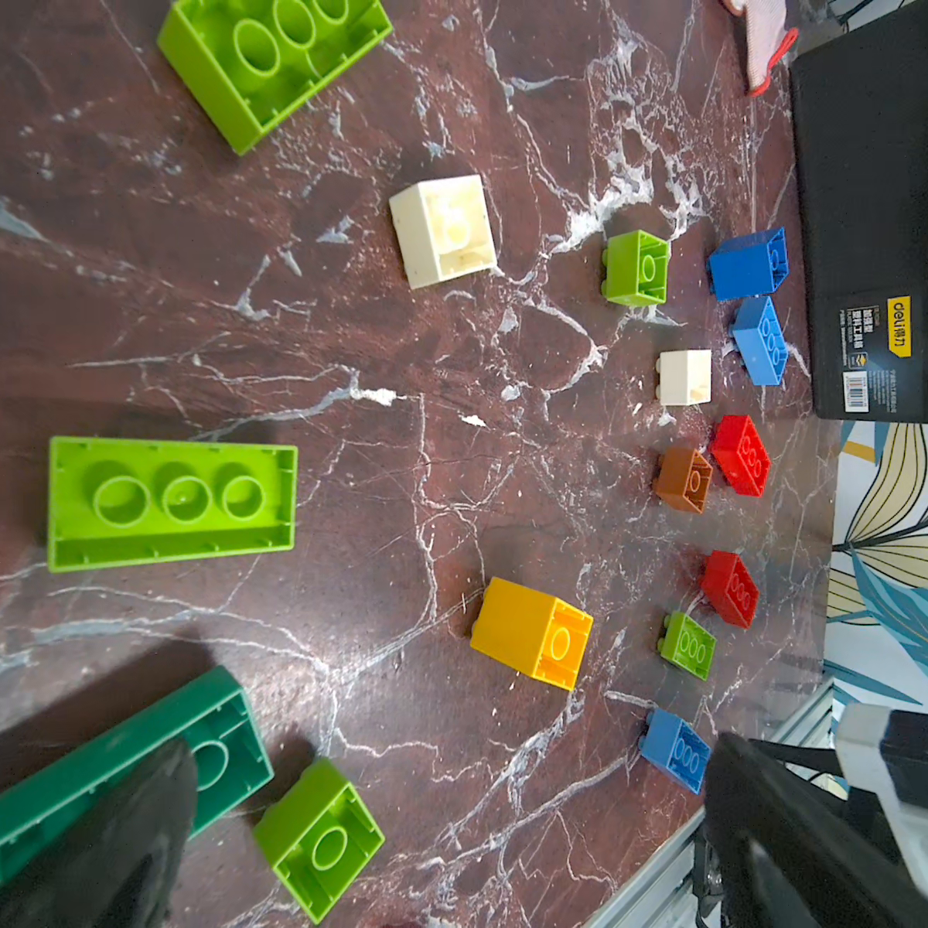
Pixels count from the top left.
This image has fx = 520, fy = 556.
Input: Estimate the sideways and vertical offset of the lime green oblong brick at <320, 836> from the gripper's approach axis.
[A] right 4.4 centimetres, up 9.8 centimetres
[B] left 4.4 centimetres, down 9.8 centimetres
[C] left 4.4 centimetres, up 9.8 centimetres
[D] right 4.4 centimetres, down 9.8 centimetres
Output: [B] left 4.4 centimetres, down 9.8 centimetres
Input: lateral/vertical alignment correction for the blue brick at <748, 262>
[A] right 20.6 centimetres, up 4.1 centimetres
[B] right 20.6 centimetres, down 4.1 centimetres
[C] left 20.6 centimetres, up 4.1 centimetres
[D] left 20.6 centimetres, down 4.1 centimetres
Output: [A] right 20.6 centimetres, up 4.1 centimetres
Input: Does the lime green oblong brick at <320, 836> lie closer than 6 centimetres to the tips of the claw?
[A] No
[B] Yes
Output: [A] No
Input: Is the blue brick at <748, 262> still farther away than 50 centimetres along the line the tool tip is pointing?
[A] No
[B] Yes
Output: [A] No
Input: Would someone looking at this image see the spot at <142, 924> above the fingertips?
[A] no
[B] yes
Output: [A] no
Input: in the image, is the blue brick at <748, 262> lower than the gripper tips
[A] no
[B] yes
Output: [A] no
